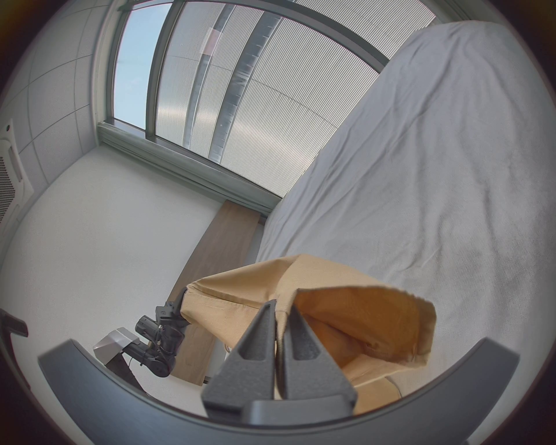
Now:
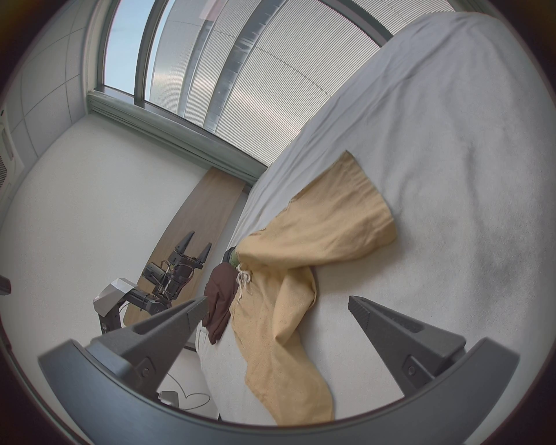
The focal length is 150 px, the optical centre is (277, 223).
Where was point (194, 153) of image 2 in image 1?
[208, 187]
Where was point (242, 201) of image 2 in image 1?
[259, 232]
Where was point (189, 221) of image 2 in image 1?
[209, 255]
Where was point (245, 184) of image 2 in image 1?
[260, 216]
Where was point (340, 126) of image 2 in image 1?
[362, 161]
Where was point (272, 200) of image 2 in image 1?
[299, 234]
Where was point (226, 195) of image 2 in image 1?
[243, 228]
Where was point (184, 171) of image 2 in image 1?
[199, 206]
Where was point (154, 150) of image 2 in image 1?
[167, 185]
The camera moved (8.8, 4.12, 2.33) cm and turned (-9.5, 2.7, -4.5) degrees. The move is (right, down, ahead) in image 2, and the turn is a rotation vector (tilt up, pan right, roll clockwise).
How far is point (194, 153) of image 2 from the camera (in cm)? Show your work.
Same point in image 1: (208, 187)
Lens distortion: too large to triangulate
Depth by eye ≈ 124.6 cm
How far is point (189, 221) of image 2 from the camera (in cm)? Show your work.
Same point in image 1: (209, 255)
Lens distortion: too large to triangulate
Depth by eye ≈ 107.4 cm
